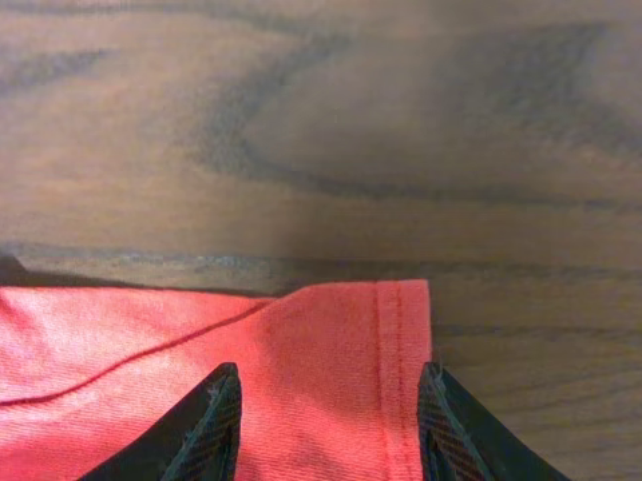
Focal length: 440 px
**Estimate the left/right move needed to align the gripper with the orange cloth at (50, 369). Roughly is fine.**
8 centimetres left.

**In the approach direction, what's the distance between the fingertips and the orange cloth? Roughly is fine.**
2 centimetres.

